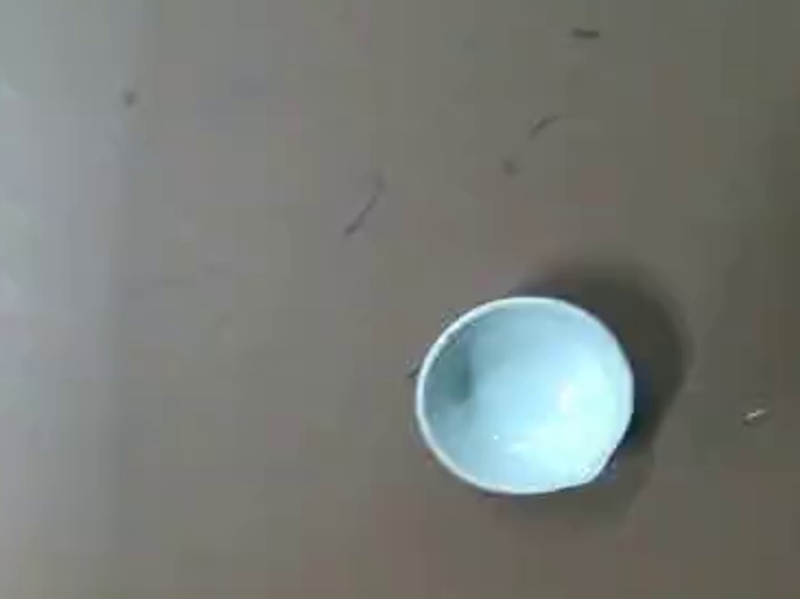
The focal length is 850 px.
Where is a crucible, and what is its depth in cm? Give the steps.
Pixel: (527, 398)
Edges: (416, 395), (634, 395)
Size in the image = 634 − 416 = 218 px
Physical size ≈ 6.7 cm
Distance = focal length × physical size / size in the image = 850 × 6.7 / 218 = 26.1 cm
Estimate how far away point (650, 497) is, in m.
0.29
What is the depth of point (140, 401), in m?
0.32
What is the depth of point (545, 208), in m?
0.27
